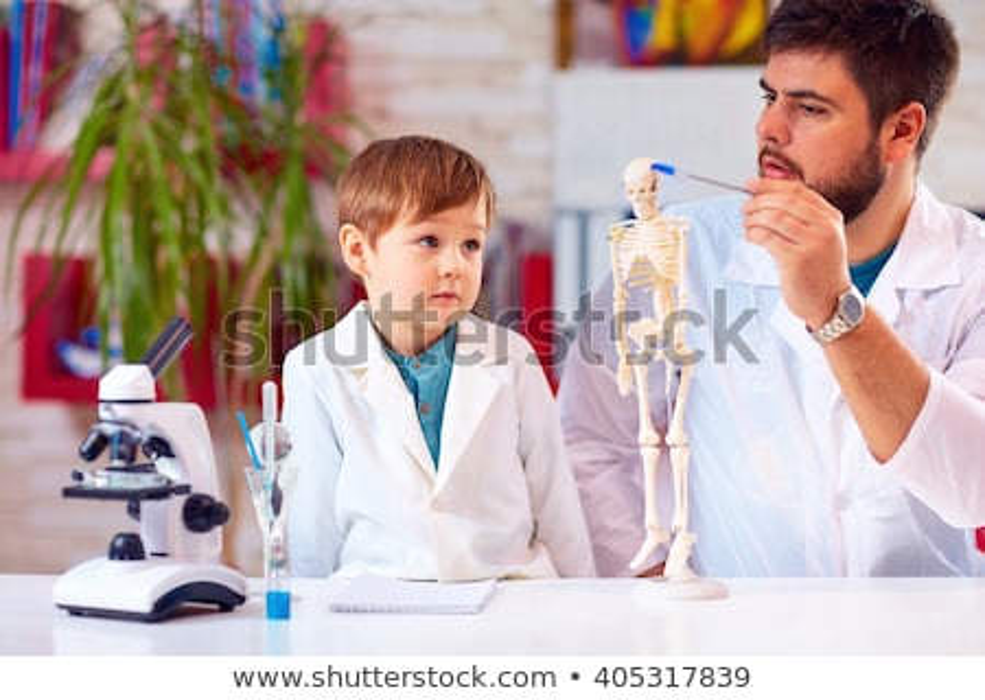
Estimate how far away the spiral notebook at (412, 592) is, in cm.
330.7
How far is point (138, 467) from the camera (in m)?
3.204
